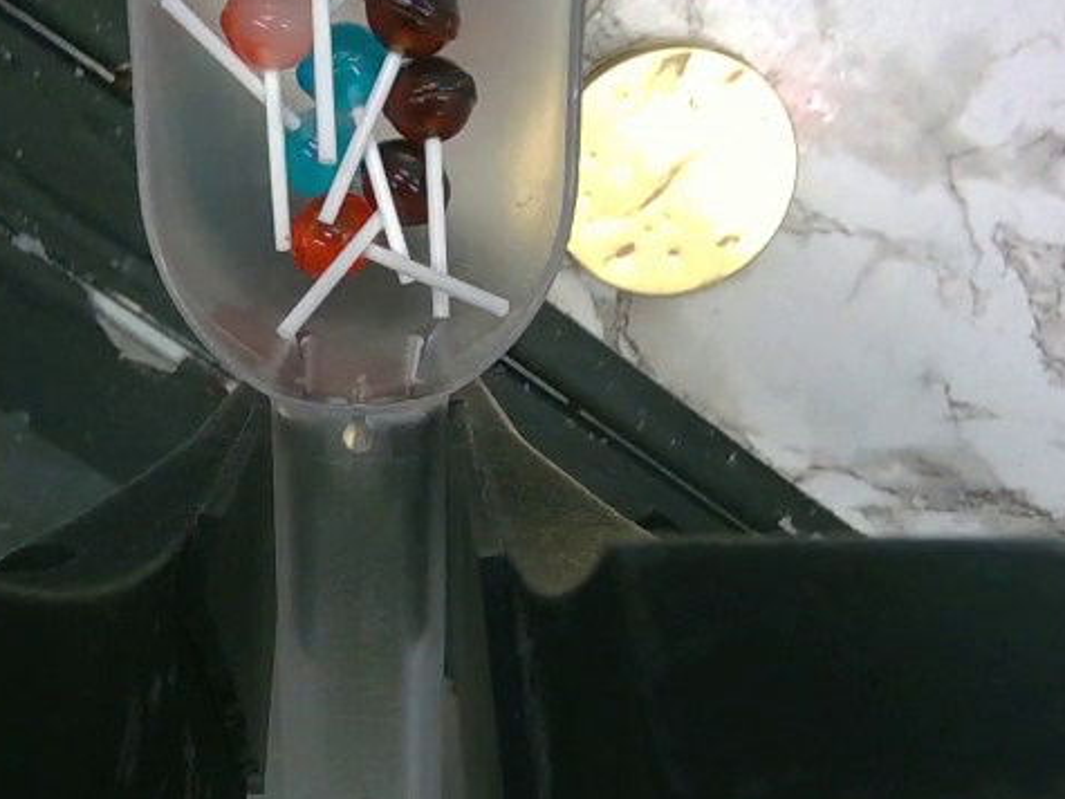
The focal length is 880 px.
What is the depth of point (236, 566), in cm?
8.8
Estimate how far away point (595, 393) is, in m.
0.324
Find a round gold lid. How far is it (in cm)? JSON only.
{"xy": [682, 169], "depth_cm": 28.5}
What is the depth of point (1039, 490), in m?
0.332
